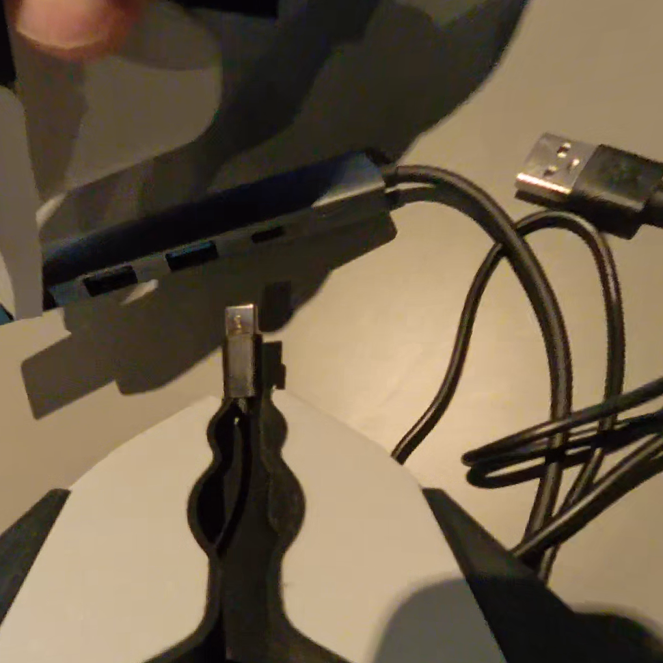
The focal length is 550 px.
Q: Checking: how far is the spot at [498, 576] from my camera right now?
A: 7.9 cm
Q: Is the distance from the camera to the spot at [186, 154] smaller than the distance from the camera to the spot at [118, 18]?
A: No
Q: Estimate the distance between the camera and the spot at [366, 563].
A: 7.9 cm
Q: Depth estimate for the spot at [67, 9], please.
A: 8.6 cm
